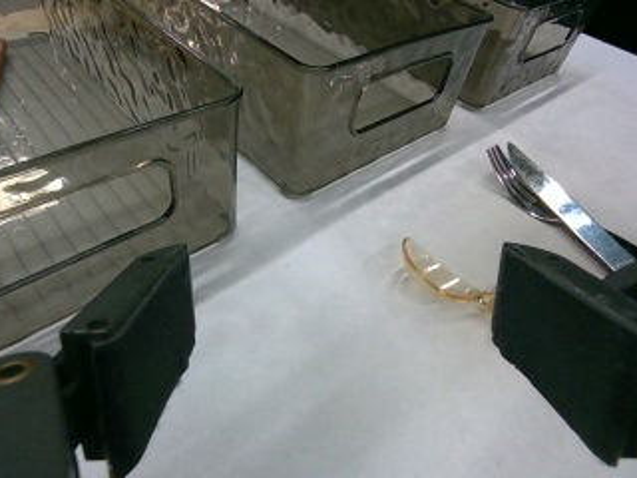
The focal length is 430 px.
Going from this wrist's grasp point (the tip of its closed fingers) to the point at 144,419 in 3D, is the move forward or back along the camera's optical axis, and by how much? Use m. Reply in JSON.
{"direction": "back", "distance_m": 0.041}

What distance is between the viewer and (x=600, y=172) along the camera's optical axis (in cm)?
30.4

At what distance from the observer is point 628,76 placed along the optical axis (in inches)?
16.97

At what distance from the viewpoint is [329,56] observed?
0.365m

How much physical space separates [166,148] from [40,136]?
0.467ft

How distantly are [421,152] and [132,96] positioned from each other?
0.183 metres

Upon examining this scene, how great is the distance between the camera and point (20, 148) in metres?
0.234

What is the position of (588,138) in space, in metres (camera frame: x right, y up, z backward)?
(0.208, 0.078, -0.335)

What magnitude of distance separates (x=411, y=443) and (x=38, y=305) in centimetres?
14.6

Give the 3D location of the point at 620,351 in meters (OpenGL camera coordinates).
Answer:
(0.047, -0.018, -0.068)

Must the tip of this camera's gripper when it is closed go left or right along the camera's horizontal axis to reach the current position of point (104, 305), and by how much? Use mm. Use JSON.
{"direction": "left", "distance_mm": 43}

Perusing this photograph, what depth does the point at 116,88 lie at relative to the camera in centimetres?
26.3

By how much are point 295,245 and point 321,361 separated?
63 mm

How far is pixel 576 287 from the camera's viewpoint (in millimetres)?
77

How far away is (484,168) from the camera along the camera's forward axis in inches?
11.38

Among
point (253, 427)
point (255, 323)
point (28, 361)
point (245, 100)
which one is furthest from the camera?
point (245, 100)

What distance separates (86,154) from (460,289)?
0.171 meters

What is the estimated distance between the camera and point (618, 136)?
343mm

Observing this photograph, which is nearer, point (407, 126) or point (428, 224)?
point (428, 224)

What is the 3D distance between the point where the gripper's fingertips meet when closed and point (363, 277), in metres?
0.098

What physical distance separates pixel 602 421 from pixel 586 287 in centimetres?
2.2

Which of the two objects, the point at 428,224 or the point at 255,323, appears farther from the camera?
the point at 428,224

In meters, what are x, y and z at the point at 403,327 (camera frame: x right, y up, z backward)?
(0.038, -0.040, -0.194)

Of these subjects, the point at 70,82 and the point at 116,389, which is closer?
the point at 116,389

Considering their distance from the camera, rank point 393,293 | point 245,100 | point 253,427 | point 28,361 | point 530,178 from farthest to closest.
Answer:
point 530,178 > point 245,100 > point 393,293 > point 253,427 > point 28,361

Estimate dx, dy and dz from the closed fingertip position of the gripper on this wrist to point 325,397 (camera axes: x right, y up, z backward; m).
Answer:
(-0.005, -0.054, -0.053)

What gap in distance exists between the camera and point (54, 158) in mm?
125
